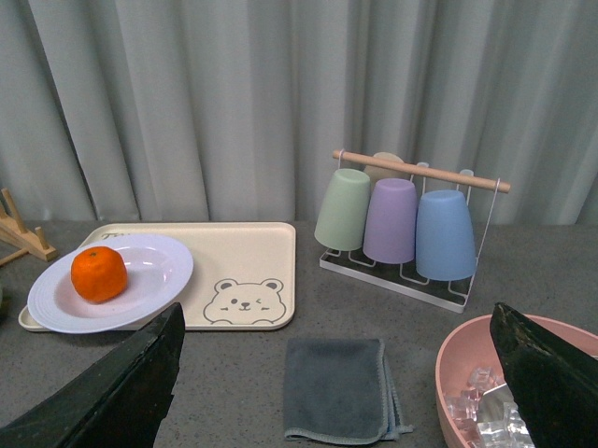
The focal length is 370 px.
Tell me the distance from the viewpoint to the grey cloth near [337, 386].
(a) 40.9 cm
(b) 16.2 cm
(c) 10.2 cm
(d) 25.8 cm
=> a
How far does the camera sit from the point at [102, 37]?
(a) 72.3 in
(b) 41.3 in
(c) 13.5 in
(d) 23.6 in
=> d
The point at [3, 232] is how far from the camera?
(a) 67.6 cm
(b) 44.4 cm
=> a
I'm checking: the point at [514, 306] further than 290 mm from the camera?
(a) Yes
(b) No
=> a
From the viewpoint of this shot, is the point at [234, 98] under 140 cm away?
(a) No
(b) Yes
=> b
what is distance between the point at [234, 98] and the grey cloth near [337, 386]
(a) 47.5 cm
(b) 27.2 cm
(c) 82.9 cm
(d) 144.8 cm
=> a
